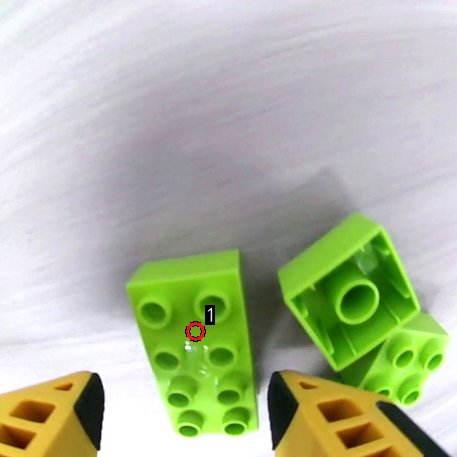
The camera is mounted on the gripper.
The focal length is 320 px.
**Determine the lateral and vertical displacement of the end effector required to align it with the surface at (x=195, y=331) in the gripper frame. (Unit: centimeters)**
Left by 0.1 cm and up by 2.3 cm

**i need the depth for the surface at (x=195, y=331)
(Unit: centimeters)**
8.3 cm

